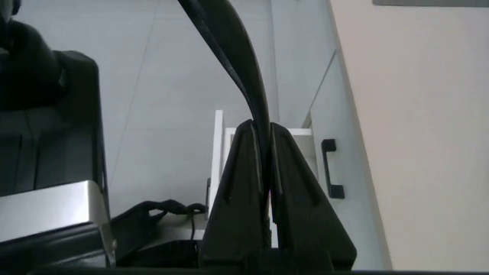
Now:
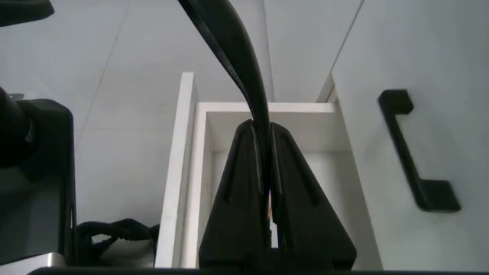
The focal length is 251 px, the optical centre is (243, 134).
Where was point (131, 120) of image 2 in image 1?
[163, 121]
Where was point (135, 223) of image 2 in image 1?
[176, 203]
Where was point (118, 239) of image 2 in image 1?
[168, 213]
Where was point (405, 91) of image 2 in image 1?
[334, 140]
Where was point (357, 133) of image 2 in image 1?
[319, 153]
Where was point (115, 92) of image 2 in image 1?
[149, 96]
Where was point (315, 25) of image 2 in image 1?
[302, 71]
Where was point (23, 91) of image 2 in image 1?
hidden
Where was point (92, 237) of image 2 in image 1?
[149, 211]
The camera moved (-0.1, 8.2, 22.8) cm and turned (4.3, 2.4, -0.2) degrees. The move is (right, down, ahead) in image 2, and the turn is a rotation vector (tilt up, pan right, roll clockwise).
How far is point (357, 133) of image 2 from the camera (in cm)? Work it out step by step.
Same point in image 1: (319, 153)
Lens distortion: small
Without the rotation = (319, 153) rotated by (-4.3, -2.4, 0.2) degrees = (308, 172)
Shift in x = 308 - 357 = -49 px
Pixels from centre = 308 - 243 = 65 px
Depth = (focal length * move right - pixels from centre * move ahead) / shift = (251 * (-0.1) - 65 * 22.8) / (-49) = (-25.1 - 1482) / (-49) = -1507.1 / (-49) = 30.8 cm
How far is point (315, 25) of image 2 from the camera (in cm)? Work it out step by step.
Same point in image 1: (302, 71)
Lens distortion: small
Without the rotation = (302, 71) rotated by (-4.3, -2.4, 0.2) degrees = (290, 91)
Shift in y = 91 - 25 = 66 px
Pixels from centre = 91 - 134 = -43 px
Depth = (focal length * move down - pixels from centre * move ahead) / shift = (251 * 8.2 - (-43) * 22.8) / 66 = (2058.2 - (-980.4)) / 66 = 3038.6 / 66 = 46.0 cm
